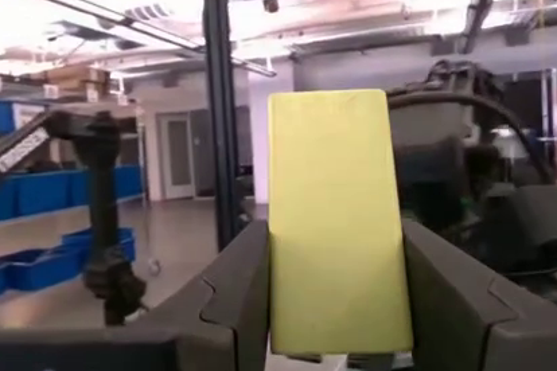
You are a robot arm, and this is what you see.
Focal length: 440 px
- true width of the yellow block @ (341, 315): 29 mm
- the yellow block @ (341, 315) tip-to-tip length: 59 mm
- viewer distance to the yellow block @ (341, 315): 89 mm
